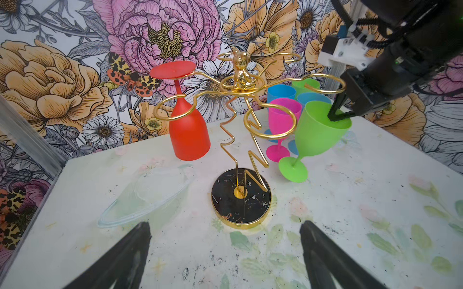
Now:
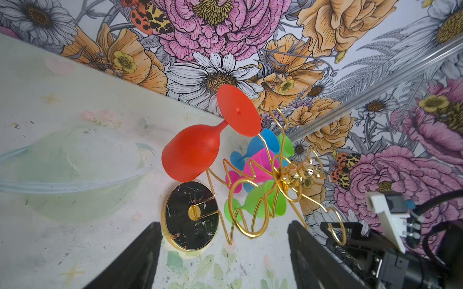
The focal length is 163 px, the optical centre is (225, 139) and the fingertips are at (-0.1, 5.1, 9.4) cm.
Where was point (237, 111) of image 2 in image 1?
[174, 71]
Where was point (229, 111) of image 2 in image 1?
[166, 73]
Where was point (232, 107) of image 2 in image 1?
[171, 71]
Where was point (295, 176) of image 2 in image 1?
[241, 75]
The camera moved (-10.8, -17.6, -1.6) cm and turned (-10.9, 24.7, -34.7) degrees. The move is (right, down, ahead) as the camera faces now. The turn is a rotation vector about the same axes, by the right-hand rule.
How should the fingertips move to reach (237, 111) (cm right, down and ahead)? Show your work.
In image 1: (174, 71)
Lens distortion: small
Corrected for the turn = (174, 71) rotated by (10.9, -24.7, 34.7) degrees = (154, -37)
Shift in y = -37 - 111 = -148 px
Pixels from centre = -37 - 139 = -176 px
Depth = (focal length * move down - pixels from centre * move ahead) / shift = (163 * (-17.6) - (-176) * (-1.6)) / (-148) = (-2868.8 - 281.6) / (-148) = -3150.4 / (-148) = 21.3 cm
Right of the camera ≈ 1.5 cm
Down from the camera ≈ -3.4 cm
From the fingertips = (right, down, depth) - fingertips = (1.5, -3.4, 21.3) - (-0.1, 5.1, 9.4) = (1.6, -8.5, 11.9) cm
Is that point where the fingertips would close? no
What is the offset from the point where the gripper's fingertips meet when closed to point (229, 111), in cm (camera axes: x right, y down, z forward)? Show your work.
In image 1: (166, 73)
Lens distortion: small
Corrected for the turn = (166, 73) rotated by (10.9, -24.7, 34.7) degrees = (142, -45)
Shift in y = -45 - 111 = -156 px
Pixels from centre = -45 - 139 = -184 px
Depth = (focal length * move down - pixels from centre * move ahead) / shift = (163 * (-17.6) - (-184) * (-1.6)) / (-156) = (-2868.8 - 294.4) / (-156) = -3163.2 / (-156) = 20.3 cm
Right of the camera ≈ 0.5 cm
Down from the camera ≈ -3.2 cm
From the fingertips = (right, down, depth) - fingertips = (0.5, -3.2, 20.3) - (-0.1, 5.1, 9.4) = (0.6, -8.3, 10.9) cm
Is that point where the fingertips would close? no
